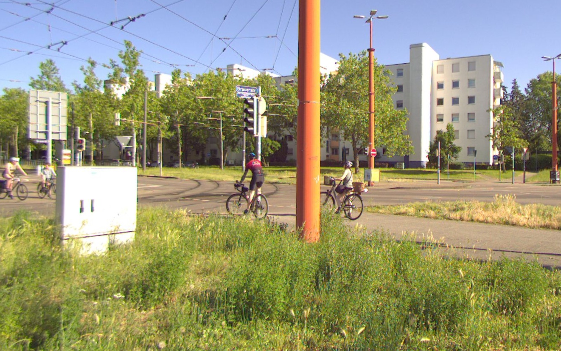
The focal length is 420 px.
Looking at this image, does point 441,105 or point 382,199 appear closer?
point 382,199

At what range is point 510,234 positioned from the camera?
8.38m

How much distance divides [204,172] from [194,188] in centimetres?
1894

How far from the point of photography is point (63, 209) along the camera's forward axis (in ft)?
22.9

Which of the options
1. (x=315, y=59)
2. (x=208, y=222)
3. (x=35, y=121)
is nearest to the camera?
(x=315, y=59)

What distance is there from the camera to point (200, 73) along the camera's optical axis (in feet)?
211

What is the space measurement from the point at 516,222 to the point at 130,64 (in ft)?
143

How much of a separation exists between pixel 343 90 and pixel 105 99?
27941mm

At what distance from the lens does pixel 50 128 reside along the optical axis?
1255 inches

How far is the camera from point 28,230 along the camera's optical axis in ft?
22.2

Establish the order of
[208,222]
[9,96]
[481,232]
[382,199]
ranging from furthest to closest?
[9,96] → [382,199] → [481,232] → [208,222]

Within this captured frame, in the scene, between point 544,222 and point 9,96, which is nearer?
point 544,222

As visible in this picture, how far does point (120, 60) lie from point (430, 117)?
49.6 m

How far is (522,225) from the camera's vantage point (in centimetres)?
981

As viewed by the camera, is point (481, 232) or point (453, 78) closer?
point (481, 232)

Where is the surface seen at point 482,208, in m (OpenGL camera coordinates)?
(6.02, -0.93, -11.86)

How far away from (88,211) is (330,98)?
4757 cm

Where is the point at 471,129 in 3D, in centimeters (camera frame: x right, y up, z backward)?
(3226, 742, -6693)

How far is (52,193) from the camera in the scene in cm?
715

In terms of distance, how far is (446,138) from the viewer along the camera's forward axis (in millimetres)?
57359

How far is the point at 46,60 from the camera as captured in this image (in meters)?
59.0

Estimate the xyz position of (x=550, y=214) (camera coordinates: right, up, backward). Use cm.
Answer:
(699, -99, -1014)

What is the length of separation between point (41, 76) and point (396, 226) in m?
61.8
